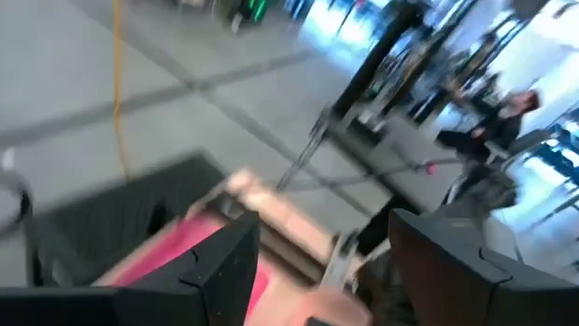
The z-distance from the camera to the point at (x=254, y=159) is 2289 millimetres.
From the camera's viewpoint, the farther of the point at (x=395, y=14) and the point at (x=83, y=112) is the point at (x=83, y=112).
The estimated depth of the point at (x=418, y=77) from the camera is 760 millimetres.
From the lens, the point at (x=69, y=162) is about 1542 millimetres away.
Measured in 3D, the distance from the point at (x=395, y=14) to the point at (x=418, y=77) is 215 millimetres.
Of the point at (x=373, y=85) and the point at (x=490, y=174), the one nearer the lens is the point at (x=490, y=174).
